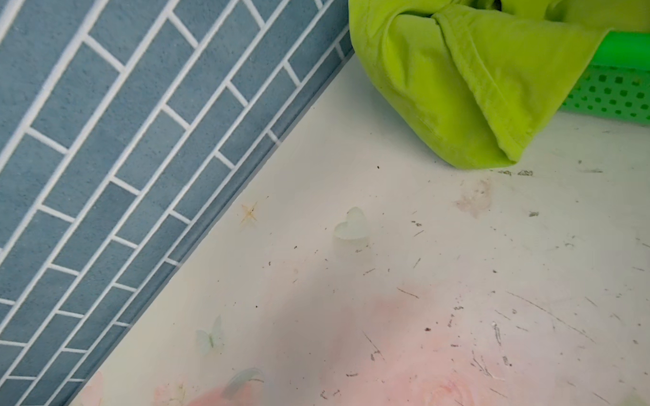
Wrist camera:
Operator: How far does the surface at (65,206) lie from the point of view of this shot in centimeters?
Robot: Approx. 29.5 cm.
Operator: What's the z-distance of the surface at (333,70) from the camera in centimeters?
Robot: Approx. 45.2 cm.
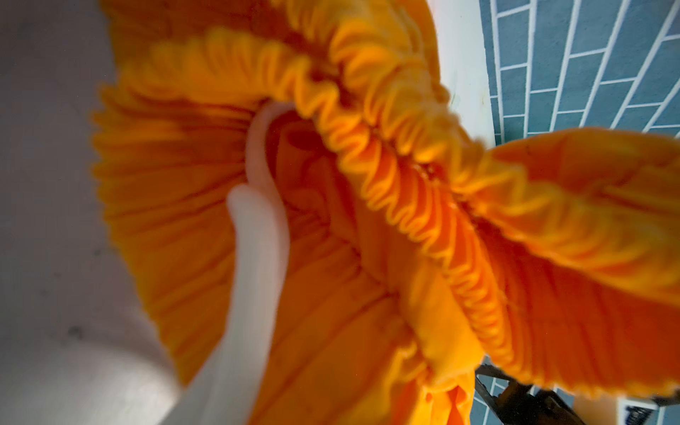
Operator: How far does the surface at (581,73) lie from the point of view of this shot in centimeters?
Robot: Approx. 35.8 cm.
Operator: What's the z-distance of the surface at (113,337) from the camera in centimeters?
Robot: Approx. 7.5 cm.
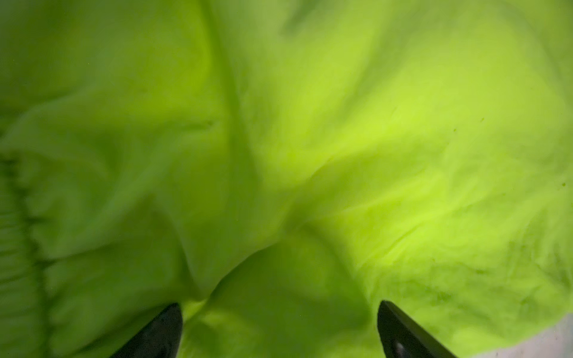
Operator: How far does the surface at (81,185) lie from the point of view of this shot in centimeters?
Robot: Approx. 8.9 cm.
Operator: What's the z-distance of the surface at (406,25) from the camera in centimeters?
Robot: Approx. 9.3 cm.
